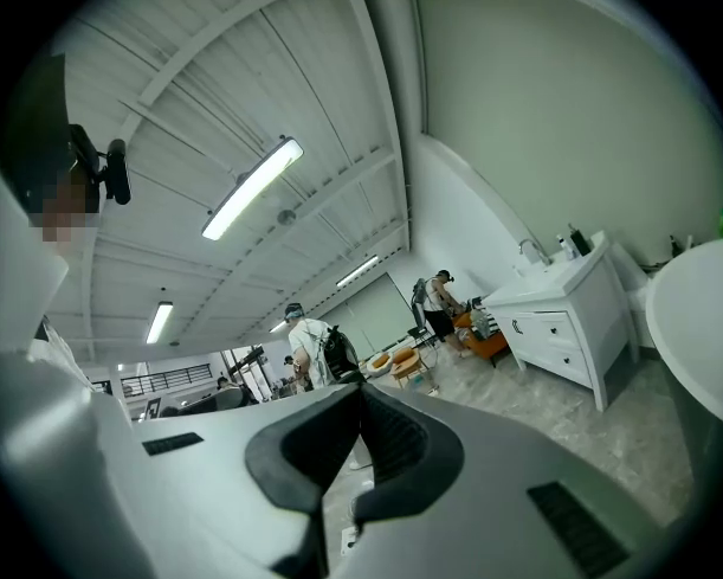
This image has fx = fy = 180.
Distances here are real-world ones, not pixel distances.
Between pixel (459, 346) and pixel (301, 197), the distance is 306.6cm.
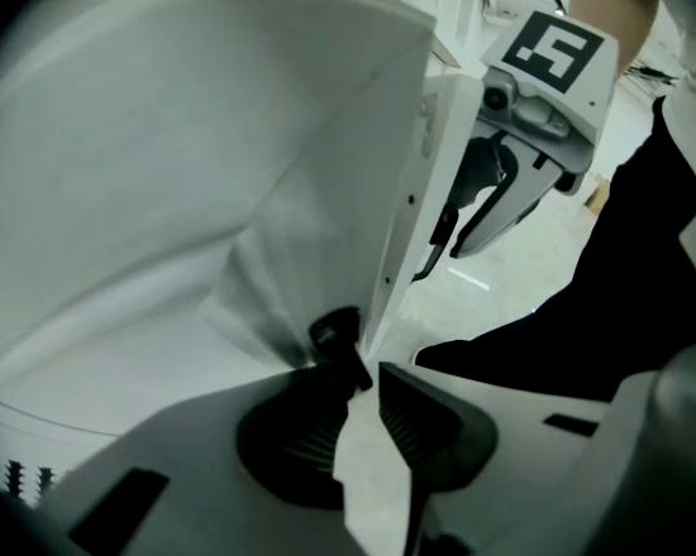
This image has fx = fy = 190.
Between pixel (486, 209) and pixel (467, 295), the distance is 78.0cm.
